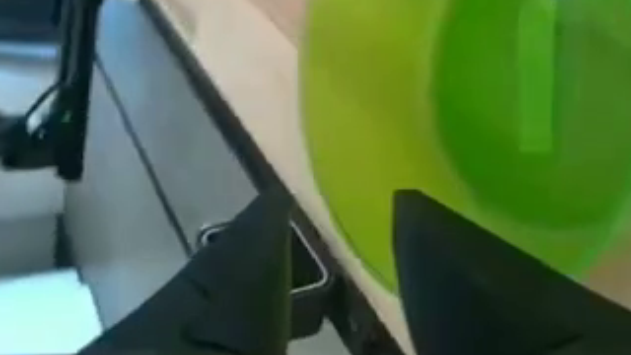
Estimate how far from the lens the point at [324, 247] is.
The depth is 28.3 centimeters.
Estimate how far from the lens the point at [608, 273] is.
The depth is 17.4 centimeters.
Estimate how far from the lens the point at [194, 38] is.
The depth is 41.0 centimeters.
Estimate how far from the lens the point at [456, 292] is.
The depth is 8.2 centimeters.
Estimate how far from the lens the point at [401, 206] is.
The depth is 10.6 centimeters.
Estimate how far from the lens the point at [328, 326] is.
The depth is 27.5 centimeters.
